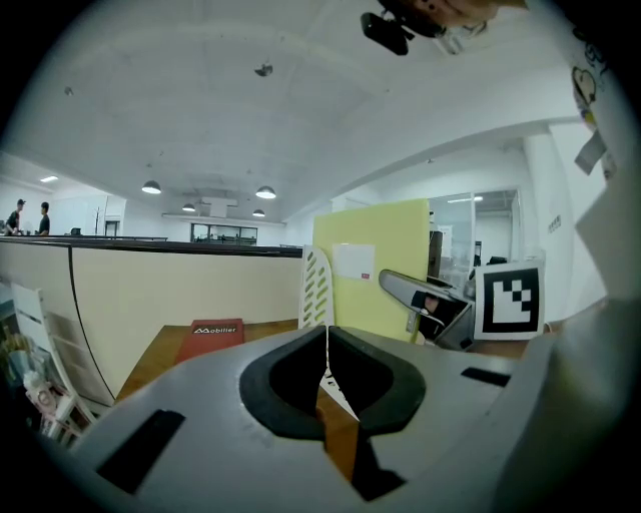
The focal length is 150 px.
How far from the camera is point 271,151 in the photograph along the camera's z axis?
11.238 feet

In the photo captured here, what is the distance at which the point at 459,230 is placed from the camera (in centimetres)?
238.8

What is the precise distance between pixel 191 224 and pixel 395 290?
24.392ft

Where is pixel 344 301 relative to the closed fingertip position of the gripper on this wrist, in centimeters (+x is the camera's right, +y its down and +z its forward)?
(3.0, 3.1, 15.4)

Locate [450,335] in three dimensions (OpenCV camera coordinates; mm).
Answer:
(117, 75, 105)

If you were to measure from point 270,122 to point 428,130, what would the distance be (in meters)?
2.917

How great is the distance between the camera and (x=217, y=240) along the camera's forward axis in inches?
203.88

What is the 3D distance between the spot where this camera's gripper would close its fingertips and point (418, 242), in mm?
146

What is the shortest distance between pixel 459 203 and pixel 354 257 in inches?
140.87

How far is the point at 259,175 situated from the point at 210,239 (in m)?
3.114

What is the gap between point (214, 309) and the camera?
1.443 feet

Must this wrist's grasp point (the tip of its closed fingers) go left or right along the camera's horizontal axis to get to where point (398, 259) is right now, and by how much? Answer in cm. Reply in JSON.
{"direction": "right", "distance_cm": 9.3}

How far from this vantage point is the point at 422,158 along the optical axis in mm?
1369

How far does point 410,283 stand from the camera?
16.2 centimetres

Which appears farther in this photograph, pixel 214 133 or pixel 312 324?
pixel 214 133

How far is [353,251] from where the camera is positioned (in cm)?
25.4

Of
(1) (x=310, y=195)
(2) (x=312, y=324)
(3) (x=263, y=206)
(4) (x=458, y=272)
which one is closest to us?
(2) (x=312, y=324)

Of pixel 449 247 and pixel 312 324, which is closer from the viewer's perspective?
pixel 312 324

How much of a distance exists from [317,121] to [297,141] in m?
0.796

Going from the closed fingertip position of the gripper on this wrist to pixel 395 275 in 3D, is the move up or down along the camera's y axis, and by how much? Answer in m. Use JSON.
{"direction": "up", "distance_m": 0.027}

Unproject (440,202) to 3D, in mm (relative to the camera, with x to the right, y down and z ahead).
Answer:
(2556, -1127, 2724)

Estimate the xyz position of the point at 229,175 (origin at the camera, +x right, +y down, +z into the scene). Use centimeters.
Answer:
(-323.9, -273.3, 441.2)

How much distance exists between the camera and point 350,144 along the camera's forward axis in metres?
2.358

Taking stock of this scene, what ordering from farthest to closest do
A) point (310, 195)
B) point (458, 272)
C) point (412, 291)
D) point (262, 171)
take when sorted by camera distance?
point (262, 171), point (310, 195), point (458, 272), point (412, 291)

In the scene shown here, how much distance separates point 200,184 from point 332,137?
204.02 inches

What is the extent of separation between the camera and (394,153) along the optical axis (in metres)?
1.588

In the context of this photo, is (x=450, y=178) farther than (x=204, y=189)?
No
